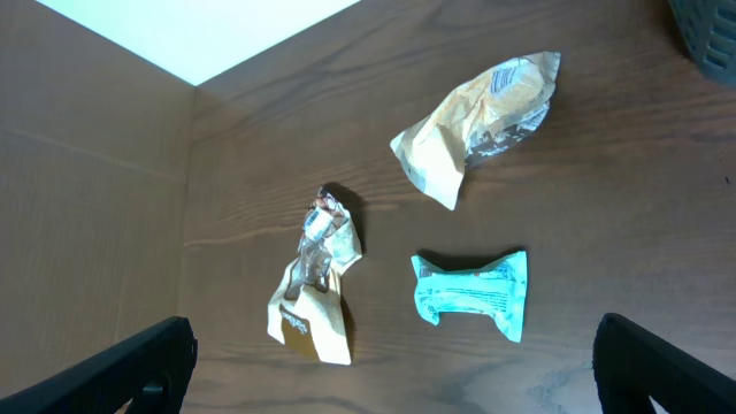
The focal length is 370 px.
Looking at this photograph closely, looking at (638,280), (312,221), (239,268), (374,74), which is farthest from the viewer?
(239,268)

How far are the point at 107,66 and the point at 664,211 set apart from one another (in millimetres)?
824

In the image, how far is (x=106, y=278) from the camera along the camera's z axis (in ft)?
1.91

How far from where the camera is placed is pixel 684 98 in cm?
34.9

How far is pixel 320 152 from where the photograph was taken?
567 mm

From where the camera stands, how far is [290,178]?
1.929 ft

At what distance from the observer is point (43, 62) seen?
0.56 meters

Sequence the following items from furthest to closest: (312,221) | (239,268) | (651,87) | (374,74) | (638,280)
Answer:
(239,268)
(374,74)
(312,221)
(651,87)
(638,280)

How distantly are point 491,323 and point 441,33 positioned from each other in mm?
375

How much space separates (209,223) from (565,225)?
56.5 centimetres

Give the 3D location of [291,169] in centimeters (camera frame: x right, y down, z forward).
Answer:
(-12.5, -5.9, 59.1)

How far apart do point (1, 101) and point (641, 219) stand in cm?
79.6

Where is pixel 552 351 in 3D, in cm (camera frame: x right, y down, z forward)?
(17.7, 14.0, 36.1)

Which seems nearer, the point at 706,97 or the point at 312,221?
the point at 706,97

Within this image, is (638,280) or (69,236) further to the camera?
(69,236)

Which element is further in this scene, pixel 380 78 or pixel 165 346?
pixel 380 78

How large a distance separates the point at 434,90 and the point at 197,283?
507mm

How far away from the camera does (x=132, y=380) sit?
71 millimetres

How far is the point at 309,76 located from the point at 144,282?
0.45 metres

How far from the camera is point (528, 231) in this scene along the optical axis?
395 mm

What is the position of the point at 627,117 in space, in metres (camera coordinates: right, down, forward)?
(0.257, -0.089, 0.370)

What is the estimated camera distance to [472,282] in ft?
1.21

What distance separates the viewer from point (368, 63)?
0.56 metres
